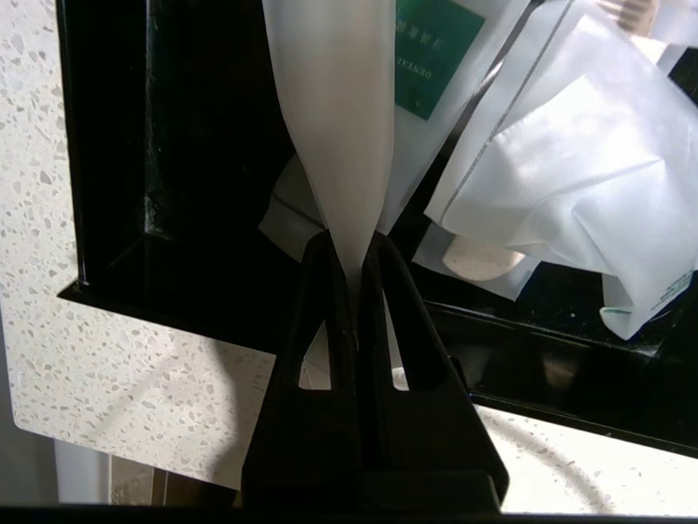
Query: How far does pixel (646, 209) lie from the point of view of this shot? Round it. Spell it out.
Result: Five inches.
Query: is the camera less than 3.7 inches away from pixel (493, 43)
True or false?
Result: False.
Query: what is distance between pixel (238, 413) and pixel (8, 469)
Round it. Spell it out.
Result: Fifty-five inches.
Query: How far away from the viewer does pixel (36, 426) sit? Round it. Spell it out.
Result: Ten inches.
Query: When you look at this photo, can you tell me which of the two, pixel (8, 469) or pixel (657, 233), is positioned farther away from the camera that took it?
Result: Pixel (8, 469).
